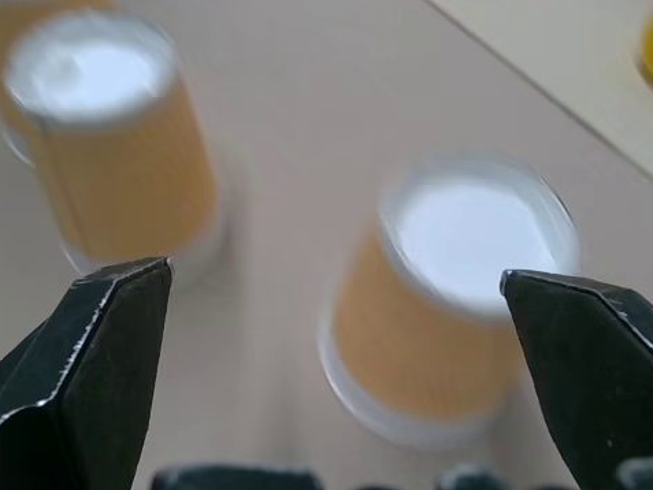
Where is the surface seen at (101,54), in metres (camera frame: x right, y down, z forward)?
(-0.072, -0.061, 0.169)

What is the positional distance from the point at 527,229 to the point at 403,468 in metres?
0.10

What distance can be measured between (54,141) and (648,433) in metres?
0.16

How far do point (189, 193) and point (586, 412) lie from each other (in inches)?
6.03

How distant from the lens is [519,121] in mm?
293

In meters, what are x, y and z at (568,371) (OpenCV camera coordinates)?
(0.037, 0.019, 0.083)

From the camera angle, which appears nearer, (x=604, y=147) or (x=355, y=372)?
(x=355, y=372)

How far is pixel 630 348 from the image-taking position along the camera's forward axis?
0.226 ft

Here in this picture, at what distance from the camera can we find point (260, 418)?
192 millimetres

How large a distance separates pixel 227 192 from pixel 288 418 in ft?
0.35

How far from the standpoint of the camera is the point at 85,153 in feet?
0.53

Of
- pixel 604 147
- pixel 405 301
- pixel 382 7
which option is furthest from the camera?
pixel 382 7

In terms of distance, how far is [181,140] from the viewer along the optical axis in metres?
0.18

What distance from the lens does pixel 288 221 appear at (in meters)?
0.24

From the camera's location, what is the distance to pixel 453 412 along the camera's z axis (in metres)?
0.18

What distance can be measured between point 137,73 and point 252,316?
10.0 centimetres

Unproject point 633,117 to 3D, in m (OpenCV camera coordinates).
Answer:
(0.169, -0.071, 0.303)

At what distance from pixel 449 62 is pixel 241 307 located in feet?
0.65

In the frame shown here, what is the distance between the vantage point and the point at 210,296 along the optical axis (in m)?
0.22

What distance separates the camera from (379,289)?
0.495 feet

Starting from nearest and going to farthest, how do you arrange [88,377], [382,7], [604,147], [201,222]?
1. [88,377]
2. [201,222]
3. [604,147]
4. [382,7]

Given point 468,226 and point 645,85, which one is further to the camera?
point 645,85

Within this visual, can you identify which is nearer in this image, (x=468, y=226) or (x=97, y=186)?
(x=468, y=226)
